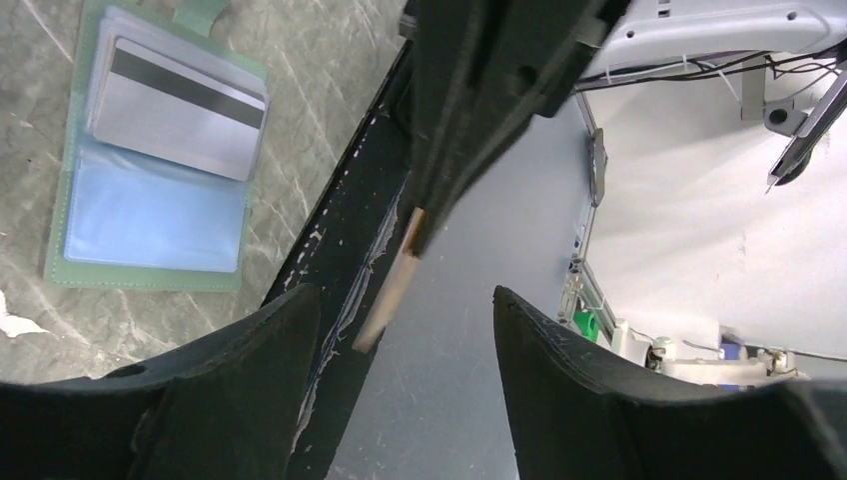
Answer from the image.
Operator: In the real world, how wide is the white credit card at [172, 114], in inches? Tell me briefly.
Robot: My estimate is 2.1 inches.
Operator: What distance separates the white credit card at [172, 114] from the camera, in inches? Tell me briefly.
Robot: It's about 9.6 inches away.
